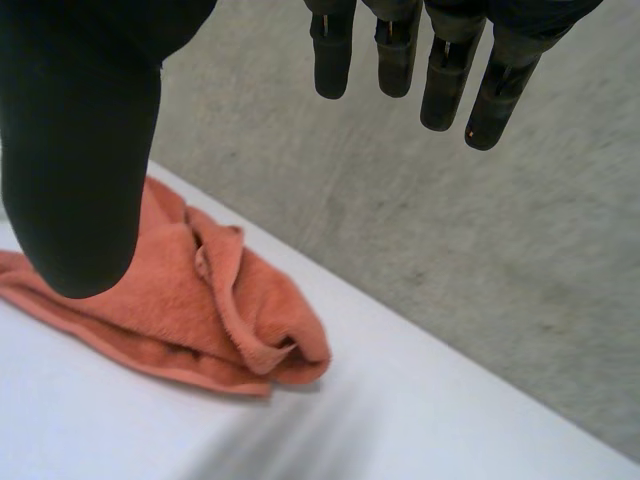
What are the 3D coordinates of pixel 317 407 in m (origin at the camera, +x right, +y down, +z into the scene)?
(0.001, 0.167, 0.383)

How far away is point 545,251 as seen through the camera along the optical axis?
575 millimetres

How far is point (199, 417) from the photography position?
0.310 meters

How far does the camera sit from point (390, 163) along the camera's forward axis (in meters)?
0.652

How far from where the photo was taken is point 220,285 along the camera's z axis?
1.149 feet

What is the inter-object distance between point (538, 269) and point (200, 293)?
488 millimetres

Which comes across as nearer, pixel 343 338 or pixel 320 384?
pixel 320 384

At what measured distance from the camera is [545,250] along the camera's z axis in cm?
57.5

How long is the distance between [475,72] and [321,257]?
38.9 cm

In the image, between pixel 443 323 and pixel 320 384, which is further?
pixel 443 323

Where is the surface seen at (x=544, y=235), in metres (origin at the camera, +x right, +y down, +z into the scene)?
(0.334, -0.002, 0.573)

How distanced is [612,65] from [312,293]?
51.5cm

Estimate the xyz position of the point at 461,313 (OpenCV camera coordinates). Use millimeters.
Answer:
(234, 124, 635)

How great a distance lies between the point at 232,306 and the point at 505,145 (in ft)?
1.534

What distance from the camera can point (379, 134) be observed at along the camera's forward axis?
0.654 meters

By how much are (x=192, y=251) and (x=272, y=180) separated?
14.77 inches

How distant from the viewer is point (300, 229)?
2.409 feet

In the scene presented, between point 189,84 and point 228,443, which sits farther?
point 189,84

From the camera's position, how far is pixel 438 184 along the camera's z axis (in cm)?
62.5

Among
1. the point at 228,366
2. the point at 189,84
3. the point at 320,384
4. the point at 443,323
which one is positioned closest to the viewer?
the point at 228,366

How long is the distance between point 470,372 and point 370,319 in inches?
6.65

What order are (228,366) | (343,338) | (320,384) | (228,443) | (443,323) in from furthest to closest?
1. (443,323)
2. (343,338)
3. (320,384)
4. (228,366)
5. (228,443)

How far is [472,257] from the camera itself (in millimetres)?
617
